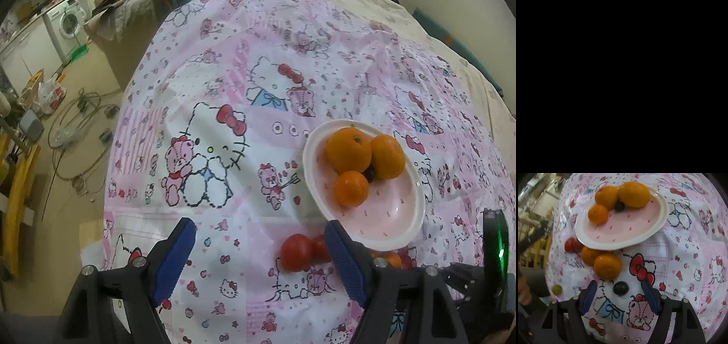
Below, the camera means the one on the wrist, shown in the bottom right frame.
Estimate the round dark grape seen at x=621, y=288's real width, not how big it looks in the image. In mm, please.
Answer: 26
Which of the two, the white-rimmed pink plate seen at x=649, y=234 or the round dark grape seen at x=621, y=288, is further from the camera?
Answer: round dark grape
